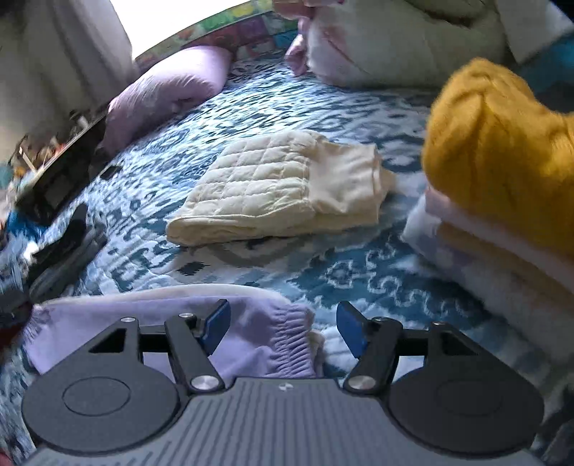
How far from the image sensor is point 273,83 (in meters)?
0.895

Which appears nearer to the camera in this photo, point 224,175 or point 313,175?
point 313,175

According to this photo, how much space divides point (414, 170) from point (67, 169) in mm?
2402

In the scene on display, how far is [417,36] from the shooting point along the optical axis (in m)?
0.366

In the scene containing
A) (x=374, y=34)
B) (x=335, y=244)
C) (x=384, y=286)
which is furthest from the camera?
(x=374, y=34)

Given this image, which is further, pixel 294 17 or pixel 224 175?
pixel 294 17

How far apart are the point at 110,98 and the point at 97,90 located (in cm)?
13.9

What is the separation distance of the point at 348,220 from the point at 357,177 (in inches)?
1.98

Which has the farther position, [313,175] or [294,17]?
[294,17]

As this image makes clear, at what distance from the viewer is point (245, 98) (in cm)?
85.2

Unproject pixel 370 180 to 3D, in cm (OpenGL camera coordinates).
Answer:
(9.2, 6.5, -27.0)

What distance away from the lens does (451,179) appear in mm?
125

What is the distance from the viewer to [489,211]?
11.8 centimetres

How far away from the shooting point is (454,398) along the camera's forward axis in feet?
0.144

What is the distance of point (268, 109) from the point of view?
0.665m

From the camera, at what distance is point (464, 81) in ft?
0.413

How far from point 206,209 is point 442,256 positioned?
0.268 m

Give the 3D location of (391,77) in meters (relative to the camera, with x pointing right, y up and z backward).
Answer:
(0.255, 0.390, -0.508)

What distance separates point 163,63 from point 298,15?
2.866ft

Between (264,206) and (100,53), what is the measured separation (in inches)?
72.93

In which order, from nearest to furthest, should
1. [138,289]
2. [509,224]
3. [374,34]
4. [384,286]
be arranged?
[509,224] < [384,286] < [138,289] < [374,34]

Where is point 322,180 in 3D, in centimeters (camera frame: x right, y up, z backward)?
(4.3, 7.1, -29.7)

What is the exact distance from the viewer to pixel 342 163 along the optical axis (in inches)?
11.98
